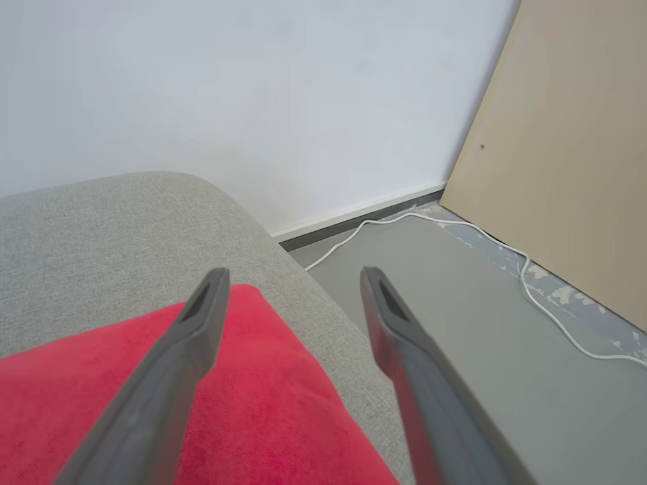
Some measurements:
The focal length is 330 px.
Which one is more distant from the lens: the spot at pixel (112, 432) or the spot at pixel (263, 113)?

The spot at pixel (263, 113).

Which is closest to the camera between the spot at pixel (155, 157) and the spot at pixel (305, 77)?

The spot at pixel (155, 157).

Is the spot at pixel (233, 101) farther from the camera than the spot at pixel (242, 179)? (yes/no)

No.

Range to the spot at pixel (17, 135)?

359 mm.

